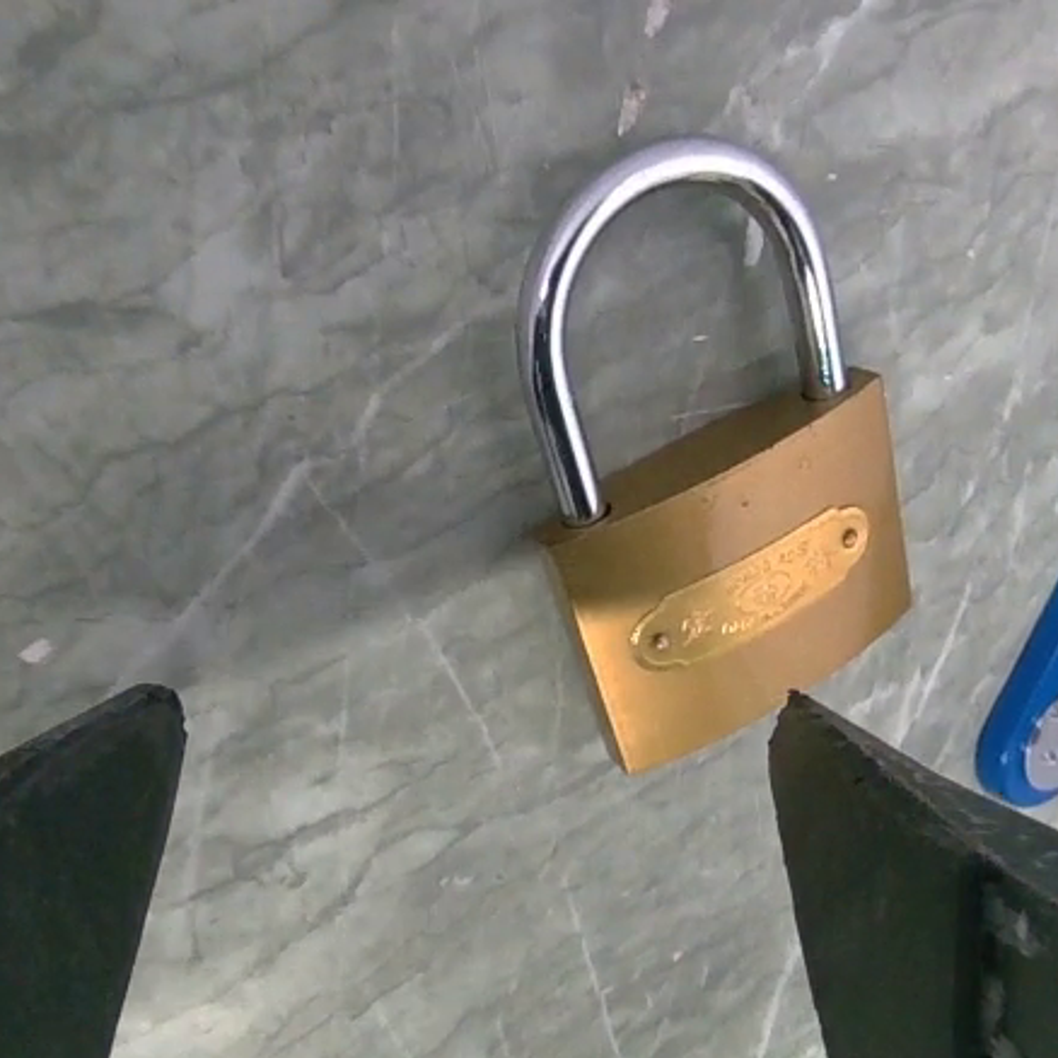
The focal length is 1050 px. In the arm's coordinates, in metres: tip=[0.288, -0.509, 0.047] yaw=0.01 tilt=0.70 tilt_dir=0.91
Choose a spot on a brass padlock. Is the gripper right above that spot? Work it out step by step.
Brass padlock: at (728, 554)
Spot straight below the gripper: (401, 637)
Offset right in the picture ~ 0.050 m
Offset up in the picture ~ 0.012 m
Picture right, in the arm's axes = (cos(yaw), sin(yaw)) = (cos(0.01), sin(0.01)) = (1.000, 0.010)
Picture up, in the arm's axes = (-sin(yaw), cos(yaw)) = (-0.010, 1.000)
Move = offset right * picture right + offset up * picture up = 0.050 * (1.000, 0.010) + 0.012 * (-0.010, 1.000) = (0.050, 0.013) m
Target = tip + move = (0.288, -0.509) + (0.050, 0.013) = (0.338, -0.496) m
Length of the move = sqrt(0.050**2 + 0.013**2) = 0.052 m
Lined up (within 0.02 m)? 0.052 >= 0.02, so no
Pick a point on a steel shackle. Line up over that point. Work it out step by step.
Steel shackle: at (687, 158)
Spot straight below the gripper: (401, 637)
Offset right in the picture ~ 0.042 m
Offset up in the picture ~ 0.074 m
Picture right, in the arm's axes = (cos(yaw), sin(yaw)) = (cos(0.01), sin(0.01)) = (1.000, 0.010)
Picture up, in the arm's axes = (-sin(yaw), cos(yaw)) = (-0.010, 1.000)
Move = offset right * picture right + offset up * picture up = 0.042 * (1.000, 0.010) + 0.074 * (-0.010, 1.000) = (0.041, 0.074) m
Target = tip + move = (0.288, -0.509) + (0.041, 0.074) = (0.329, -0.435) m
Length of the move = sqrt(0.041**2 + 0.074**2) = 0.085 m
Lined up to begin with (within 0.02 m)? 0.085 >= 0.02, so no
